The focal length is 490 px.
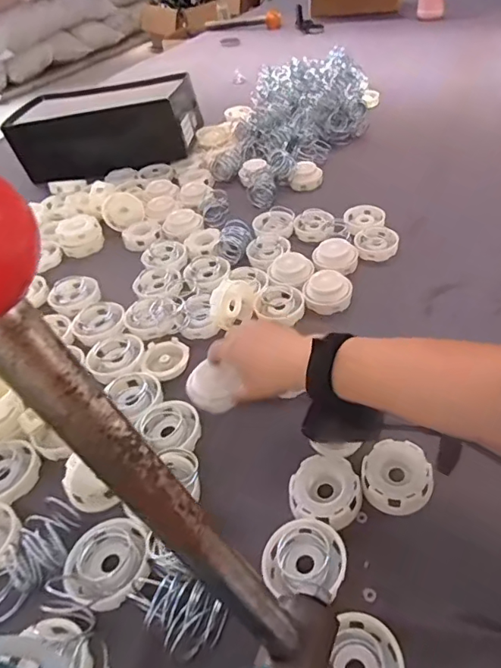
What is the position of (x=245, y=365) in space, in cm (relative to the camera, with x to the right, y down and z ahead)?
(-0.2, 2.8, 48.7)

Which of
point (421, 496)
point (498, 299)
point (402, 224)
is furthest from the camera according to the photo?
point (402, 224)

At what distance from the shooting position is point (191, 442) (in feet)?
1.76

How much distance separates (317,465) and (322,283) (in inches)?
10.03

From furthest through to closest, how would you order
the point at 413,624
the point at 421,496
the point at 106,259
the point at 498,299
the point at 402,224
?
1. the point at 106,259
2. the point at 402,224
3. the point at 498,299
4. the point at 421,496
5. the point at 413,624

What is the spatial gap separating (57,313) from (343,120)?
0.71 meters

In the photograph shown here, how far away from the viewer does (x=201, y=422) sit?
55.2 centimetres

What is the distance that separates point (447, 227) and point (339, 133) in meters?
0.44

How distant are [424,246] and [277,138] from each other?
0.45 m

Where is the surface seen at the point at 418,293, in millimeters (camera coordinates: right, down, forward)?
(232, -57, 644)

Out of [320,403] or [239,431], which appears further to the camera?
[239,431]

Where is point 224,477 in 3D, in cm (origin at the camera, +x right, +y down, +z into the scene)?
(-2.2, 13.9, 50.9)

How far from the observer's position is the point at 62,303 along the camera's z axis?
0.76 metres

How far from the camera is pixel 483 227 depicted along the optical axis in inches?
26.70

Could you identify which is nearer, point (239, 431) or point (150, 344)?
point (239, 431)

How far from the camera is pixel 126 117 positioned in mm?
1200

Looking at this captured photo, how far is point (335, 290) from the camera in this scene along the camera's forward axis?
24.79 inches

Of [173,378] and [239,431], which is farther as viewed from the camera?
[173,378]

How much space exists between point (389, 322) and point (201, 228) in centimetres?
38.1

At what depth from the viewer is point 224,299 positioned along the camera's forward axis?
0.64 meters

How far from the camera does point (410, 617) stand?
0.37m

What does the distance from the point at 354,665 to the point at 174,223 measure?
0.66 meters

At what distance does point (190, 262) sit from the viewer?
761mm
